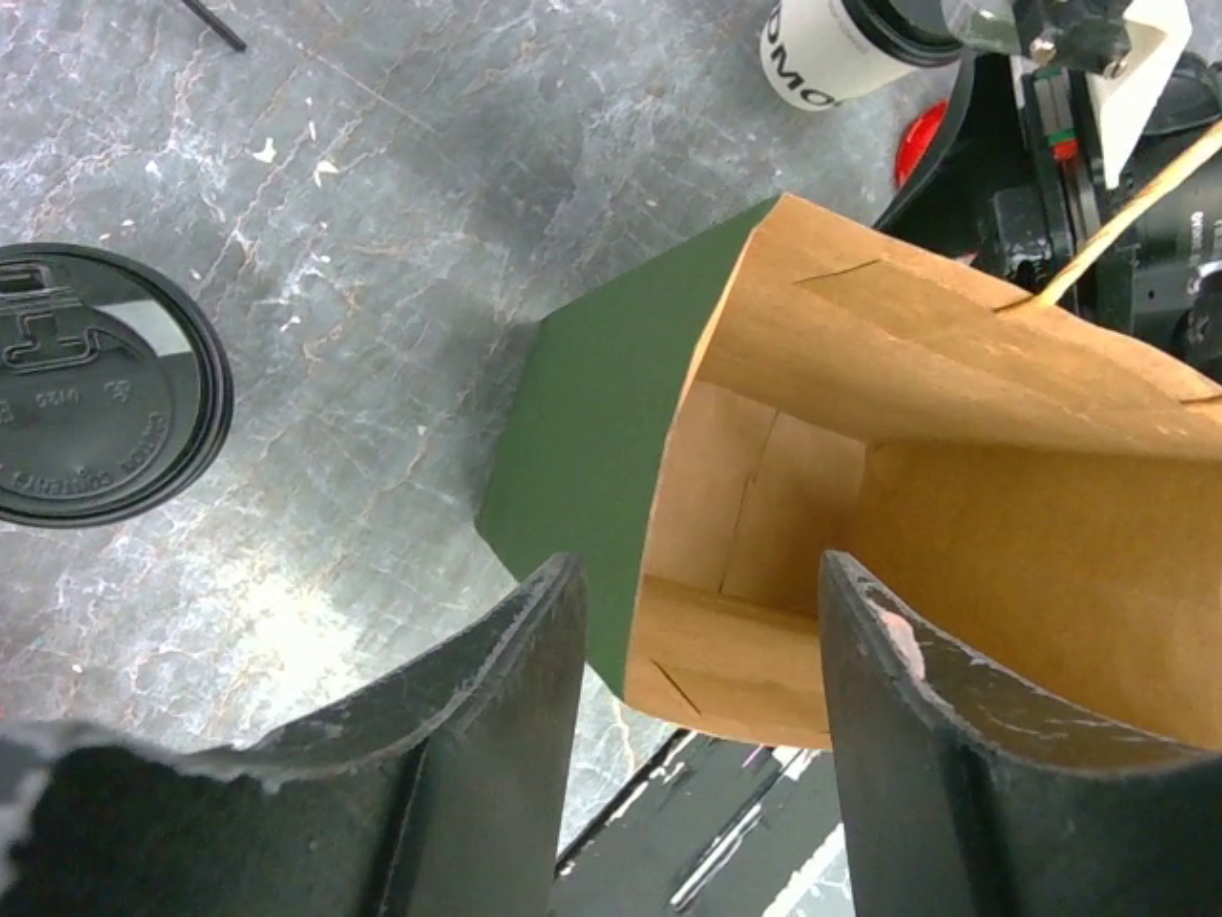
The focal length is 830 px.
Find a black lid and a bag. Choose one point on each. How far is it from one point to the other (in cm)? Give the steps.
Black lid: at (58, 371), depth ~ 25.2 cm
Bag: at (963, 400), depth ~ 30.3 cm
Offset across the image ~ 29.4 cm
Depth offset = 30.3 - 25.2 = 5.1 cm
Straight-line distance = sqrt(offset across the image**2 + depth offset**2) = sqrt(29.4**2 + 5.1**2) = 29.8 cm
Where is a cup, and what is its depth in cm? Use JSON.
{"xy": [841, 46], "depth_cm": 39.4}
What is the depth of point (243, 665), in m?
0.376
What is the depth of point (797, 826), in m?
0.485
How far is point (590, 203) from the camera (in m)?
0.429
